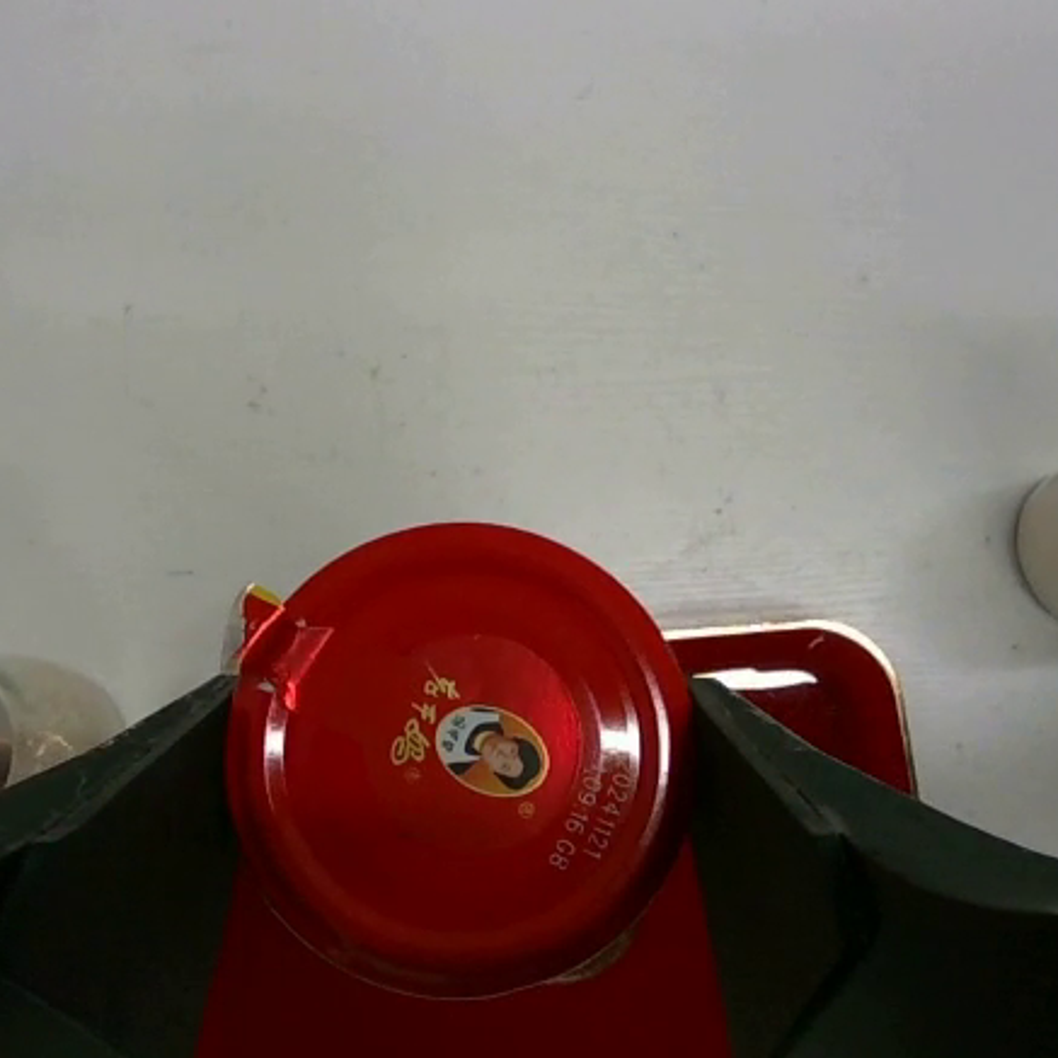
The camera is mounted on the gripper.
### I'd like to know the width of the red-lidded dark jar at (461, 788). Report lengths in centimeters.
6.3

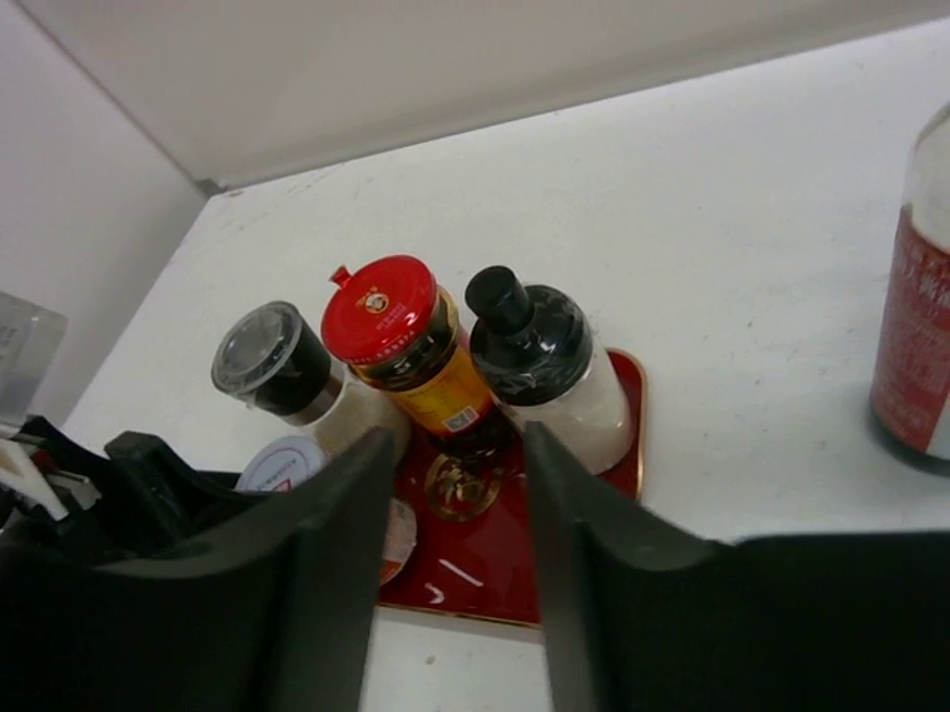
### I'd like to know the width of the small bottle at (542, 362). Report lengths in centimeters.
5.3

